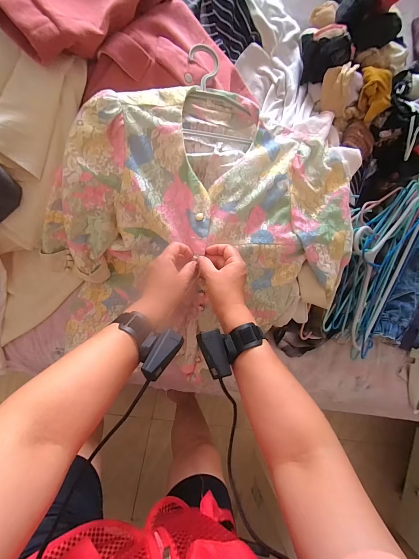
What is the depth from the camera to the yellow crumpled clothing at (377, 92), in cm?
57.9
